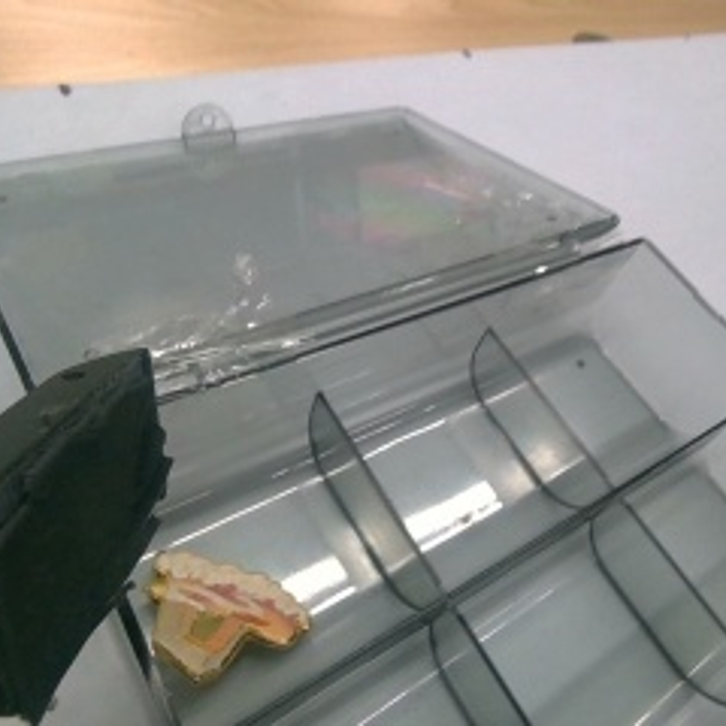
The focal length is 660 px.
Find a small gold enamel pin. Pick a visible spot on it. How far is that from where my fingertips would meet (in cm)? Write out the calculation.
Where the fingertips would meet: pixel (464, 374), depth ≈ 11.2 cm
Small gold enamel pin: pixel (228, 606), depth ≈ 15.1 cm
Ahead = object depth − fingertip depth = 15.1 − 11.2 = 3.9 cm
Right of the fingertips ≈ -5.1 cm
Down from the fingertips ≈ 5.4 cm
Distance = √(ahead² + right² + down²) = √(3.9² + (-5.1)² + 5.4²) = 8.4 cm
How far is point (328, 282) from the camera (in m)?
0.179
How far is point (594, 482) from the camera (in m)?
0.181
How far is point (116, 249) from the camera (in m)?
0.193
